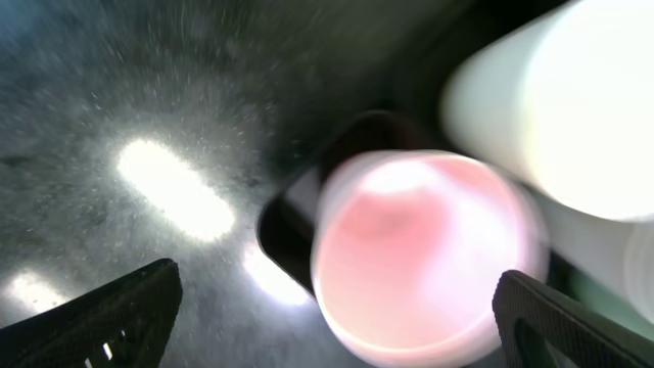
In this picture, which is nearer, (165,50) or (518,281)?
(518,281)

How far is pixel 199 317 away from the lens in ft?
0.642

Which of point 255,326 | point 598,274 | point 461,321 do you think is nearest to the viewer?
point 461,321

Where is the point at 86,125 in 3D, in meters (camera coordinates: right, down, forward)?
(-0.120, -0.031, 0.169)

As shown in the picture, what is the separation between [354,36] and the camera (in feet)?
0.574

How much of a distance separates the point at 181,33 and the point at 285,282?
14.7 cm

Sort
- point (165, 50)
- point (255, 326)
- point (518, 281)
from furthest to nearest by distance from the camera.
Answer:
1. point (255, 326)
2. point (165, 50)
3. point (518, 281)

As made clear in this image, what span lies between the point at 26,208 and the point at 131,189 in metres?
0.055

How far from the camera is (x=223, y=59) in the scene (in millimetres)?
170

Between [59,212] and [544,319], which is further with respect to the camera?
[59,212]

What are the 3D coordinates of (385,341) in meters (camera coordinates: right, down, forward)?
(0.023, 0.054, 0.114)

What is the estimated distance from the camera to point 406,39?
17.9 centimetres

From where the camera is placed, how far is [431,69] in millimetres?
183

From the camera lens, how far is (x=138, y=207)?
18.0cm

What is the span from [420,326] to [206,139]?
0.136 metres

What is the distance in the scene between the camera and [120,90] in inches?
6.61

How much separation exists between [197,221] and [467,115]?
0.491 ft

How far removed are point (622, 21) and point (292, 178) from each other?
0.471 feet

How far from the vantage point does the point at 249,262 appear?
193mm

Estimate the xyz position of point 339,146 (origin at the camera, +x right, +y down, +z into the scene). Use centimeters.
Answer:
(0.9, -1.7, 14.9)

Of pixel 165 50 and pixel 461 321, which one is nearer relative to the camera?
pixel 461 321

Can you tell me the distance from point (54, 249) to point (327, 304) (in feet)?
0.542

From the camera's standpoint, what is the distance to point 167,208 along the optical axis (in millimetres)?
182
